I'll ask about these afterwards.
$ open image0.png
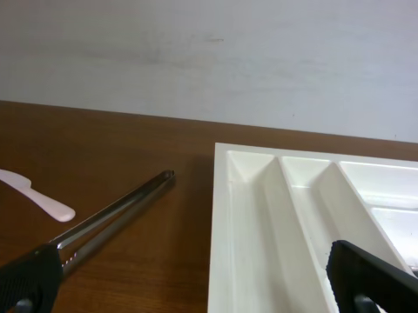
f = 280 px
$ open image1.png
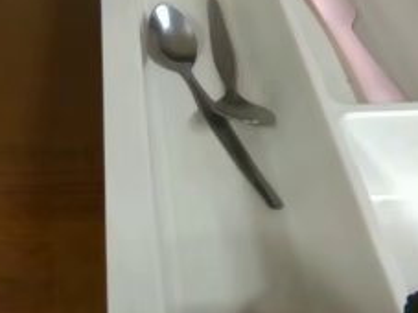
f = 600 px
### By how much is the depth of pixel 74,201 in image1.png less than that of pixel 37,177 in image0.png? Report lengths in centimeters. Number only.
12.3

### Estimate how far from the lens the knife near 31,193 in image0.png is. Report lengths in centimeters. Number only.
36.3

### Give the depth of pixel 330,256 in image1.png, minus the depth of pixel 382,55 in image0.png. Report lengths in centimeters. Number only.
-30.2

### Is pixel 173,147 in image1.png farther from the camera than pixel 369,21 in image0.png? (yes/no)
No.

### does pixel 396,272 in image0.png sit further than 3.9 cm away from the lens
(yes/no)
Yes.

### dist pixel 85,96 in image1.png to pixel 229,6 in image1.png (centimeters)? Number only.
11.5

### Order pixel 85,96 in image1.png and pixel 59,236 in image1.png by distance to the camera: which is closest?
pixel 59,236 in image1.png

